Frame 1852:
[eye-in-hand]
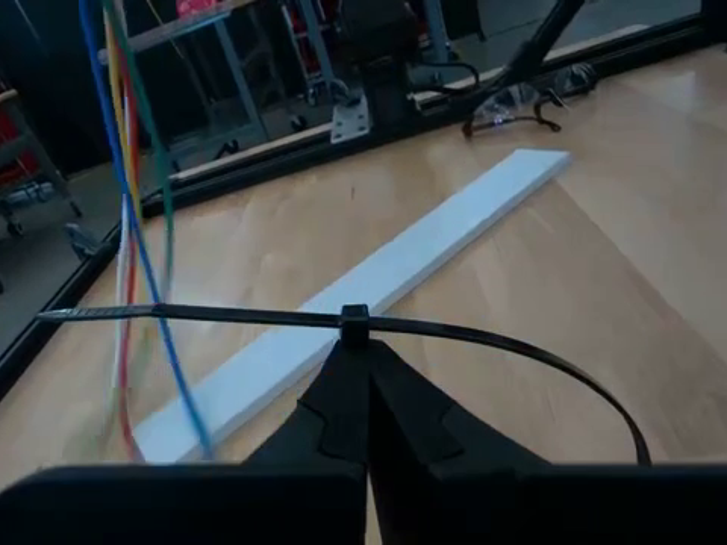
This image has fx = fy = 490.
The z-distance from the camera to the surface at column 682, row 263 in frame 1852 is 29.1 cm.
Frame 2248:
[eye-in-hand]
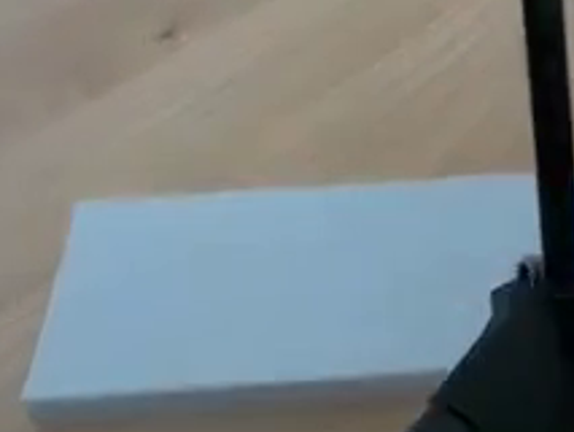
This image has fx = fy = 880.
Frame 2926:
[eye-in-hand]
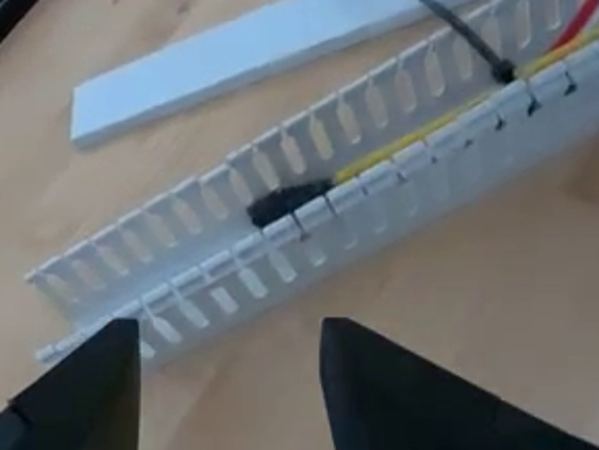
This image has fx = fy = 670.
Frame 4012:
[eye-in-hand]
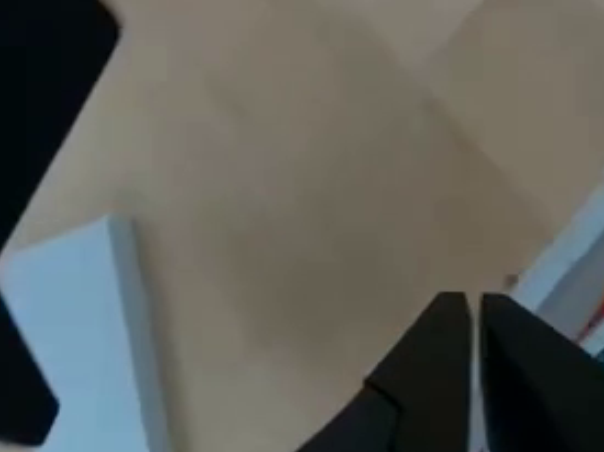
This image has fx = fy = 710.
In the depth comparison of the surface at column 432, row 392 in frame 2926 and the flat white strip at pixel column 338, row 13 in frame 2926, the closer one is the surface at column 432, row 392 in frame 2926.
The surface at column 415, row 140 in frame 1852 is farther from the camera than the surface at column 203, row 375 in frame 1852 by 26.3 cm.
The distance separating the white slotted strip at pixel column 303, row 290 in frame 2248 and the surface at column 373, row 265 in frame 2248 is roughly 1.6 cm.
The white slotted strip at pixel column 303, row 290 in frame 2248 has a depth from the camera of 19.4 cm.
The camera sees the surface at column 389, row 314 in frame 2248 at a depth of 18.6 cm.
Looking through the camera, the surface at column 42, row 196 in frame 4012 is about 26.0 cm away.
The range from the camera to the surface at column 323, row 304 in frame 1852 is 34.8 cm.
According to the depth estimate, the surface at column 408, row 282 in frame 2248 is 19.0 cm from the camera.
